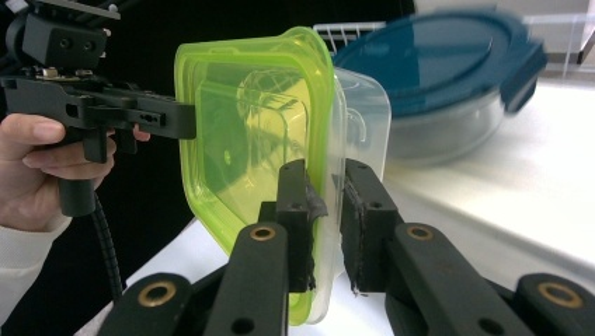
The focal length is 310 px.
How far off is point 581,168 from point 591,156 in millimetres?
14

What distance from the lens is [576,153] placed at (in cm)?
21.0

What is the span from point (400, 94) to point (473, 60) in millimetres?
50

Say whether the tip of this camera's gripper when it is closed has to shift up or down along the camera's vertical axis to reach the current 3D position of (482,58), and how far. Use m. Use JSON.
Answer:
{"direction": "up", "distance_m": 0.080}

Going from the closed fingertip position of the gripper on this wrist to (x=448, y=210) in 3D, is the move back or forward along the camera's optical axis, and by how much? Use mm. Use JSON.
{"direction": "forward", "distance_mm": 102}

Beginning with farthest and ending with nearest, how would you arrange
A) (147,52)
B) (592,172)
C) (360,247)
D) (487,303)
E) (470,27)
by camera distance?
(147,52)
(470,27)
(592,172)
(360,247)
(487,303)

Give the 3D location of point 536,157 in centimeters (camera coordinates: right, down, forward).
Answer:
(17.3, -0.8, 21.7)

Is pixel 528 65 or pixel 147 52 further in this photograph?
pixel 147 52

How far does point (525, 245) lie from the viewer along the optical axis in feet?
0.597

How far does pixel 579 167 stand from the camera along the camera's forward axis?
20.2cm

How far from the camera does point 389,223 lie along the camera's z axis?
0.074 metres

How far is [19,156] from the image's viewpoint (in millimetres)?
209

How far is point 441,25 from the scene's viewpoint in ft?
0.809

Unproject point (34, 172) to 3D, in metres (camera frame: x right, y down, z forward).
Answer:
(-0.196, 0.003, 0.226)

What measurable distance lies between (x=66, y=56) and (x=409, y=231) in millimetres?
248

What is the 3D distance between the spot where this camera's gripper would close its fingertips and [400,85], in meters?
0.137

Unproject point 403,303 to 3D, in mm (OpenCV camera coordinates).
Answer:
(24, 31, 69)

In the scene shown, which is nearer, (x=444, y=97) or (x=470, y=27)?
(x=444, y=97)

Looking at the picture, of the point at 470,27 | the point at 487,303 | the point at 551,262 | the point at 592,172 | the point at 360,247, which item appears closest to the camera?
the point at 487,303

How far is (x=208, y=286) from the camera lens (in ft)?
0.204

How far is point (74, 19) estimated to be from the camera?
0.686ft

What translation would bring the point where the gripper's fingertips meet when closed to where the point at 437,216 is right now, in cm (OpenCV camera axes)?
(9.4, 2.7, 11.0)

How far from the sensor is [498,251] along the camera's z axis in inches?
7.72

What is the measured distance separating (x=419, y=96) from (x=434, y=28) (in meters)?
0.092

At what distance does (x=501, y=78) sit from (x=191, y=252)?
541mm

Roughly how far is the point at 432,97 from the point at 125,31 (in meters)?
1.078
